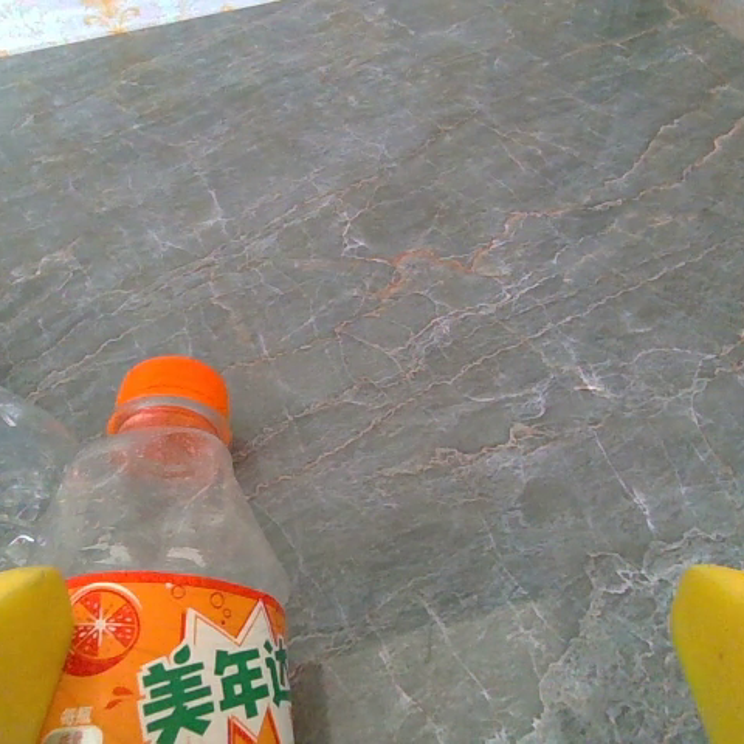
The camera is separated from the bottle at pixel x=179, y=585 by one hundred four millimetres.
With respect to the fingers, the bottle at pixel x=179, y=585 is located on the left.
